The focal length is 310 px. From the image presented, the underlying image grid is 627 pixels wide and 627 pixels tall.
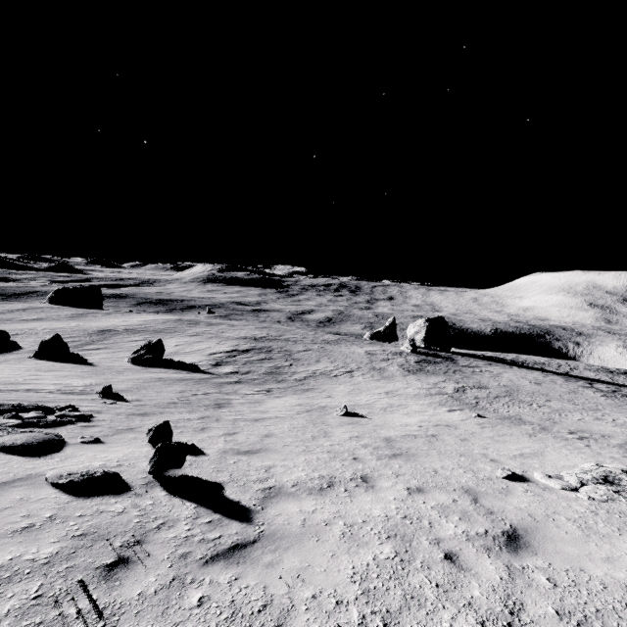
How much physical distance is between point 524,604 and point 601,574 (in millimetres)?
1545

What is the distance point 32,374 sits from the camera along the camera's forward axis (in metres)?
18.3

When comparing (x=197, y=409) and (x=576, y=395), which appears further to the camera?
(x=576, y=395)

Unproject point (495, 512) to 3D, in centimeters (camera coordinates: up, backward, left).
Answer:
(-361, -568, -329)

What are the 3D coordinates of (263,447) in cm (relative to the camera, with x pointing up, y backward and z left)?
(-375, -879, 141)

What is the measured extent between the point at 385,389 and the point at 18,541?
2103 centimetres

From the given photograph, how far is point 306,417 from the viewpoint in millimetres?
13531

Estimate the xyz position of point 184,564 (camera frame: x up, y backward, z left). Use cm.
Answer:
(-294, -367, 151)

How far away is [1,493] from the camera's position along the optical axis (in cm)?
462

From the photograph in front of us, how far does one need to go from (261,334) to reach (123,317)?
31.8 meters

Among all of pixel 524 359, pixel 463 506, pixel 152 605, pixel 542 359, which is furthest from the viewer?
pixel 542 359

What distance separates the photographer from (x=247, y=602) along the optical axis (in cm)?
320

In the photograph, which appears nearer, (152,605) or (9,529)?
(152,605)

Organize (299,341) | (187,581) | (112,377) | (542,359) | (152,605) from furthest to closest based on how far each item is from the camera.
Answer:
(542,359), (299,341), (112,377), (187,581), (152,605)

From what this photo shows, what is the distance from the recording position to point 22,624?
2.66 m

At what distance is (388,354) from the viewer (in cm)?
4059

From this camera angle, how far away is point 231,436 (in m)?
9.66

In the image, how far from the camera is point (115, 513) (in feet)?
14.8

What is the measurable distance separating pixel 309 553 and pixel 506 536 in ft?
10.3

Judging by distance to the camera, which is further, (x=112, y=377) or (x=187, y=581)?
(x=112, y=377)

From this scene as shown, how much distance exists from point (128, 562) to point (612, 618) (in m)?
5.28

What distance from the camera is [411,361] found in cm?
3675

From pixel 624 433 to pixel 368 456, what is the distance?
12.5 meters
